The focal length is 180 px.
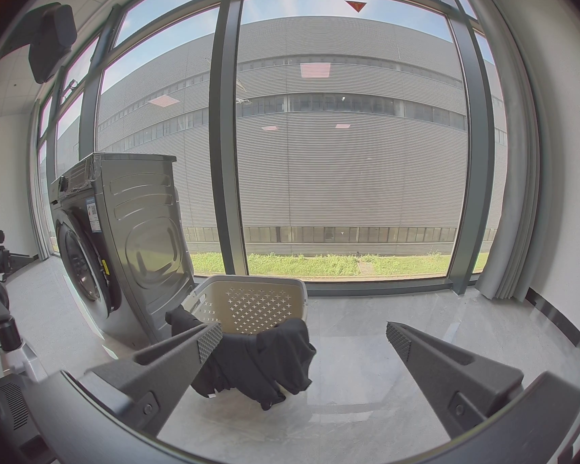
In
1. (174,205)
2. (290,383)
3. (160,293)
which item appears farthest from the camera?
(174,205)

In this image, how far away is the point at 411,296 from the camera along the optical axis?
93.4cm

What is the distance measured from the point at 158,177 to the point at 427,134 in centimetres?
136.6

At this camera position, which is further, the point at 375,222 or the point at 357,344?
the point at 375,222

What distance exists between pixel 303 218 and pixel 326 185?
22.1cm

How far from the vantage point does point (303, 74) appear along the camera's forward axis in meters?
0.737

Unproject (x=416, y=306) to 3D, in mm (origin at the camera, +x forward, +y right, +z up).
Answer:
(842, 741, -441)

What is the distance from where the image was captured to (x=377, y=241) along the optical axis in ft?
3.218

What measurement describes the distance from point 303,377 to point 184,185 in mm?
1142

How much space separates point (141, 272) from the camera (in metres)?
0.532

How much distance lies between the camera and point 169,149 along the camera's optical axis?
937 millimetres

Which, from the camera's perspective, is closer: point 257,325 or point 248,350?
point 248,350

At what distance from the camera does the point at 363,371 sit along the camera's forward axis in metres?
0.540

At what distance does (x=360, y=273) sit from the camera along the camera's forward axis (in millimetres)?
1056

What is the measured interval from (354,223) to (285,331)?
2.487 ft

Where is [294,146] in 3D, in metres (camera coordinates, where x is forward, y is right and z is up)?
(0.876, 0.021, 0.452)

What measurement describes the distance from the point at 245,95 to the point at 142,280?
100.9 cm

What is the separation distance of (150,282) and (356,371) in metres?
0.877

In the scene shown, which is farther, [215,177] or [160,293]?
[215,177]

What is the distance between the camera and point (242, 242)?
41.75 inches

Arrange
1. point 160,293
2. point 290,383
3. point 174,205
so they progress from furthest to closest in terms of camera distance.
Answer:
1. point 174,205
2. point 160,293
3. point 290,383

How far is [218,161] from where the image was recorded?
2.609 ft

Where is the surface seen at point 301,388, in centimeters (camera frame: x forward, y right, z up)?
(36.6, 2.4, -41.3)
